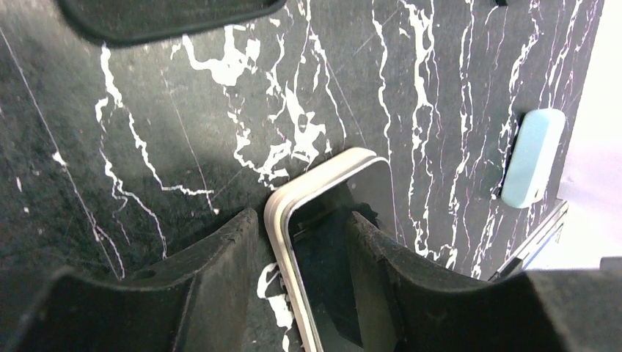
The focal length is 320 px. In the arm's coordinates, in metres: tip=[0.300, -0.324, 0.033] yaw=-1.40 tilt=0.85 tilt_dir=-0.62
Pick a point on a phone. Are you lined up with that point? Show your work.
Phone: pixel (346, 186)
Spot straight below the gripper: (300, 216)
Error right in the picture ≈ 0.028 m
Error up in the picture ≈ 0.009 m
Picture right, in the arm's axes = (cos(yaw), sin(yaw)) = (cos(-1.40), sin(-1.40)) = (0.170, -0.985)
Picture up, in the arm's axes = (-sin(yaw), cos(yaw)) = (0.985, 0.170)
Move = error right * picture right + error up * picture up = 0.028 * (0.170, -0.985) + 0.009 * (0.985, 0.170) = (0.014, -0.026) m
New position = tip + move = (0.300, -0.324) + (0.014, -0.026) = (0.314, -0.350) m
Length of the move = sqrt(0.014^2 + (-0.026)^2) = 0.030 m
Lined up (within 0.02 m)? 0.030 >= 0.02, so no
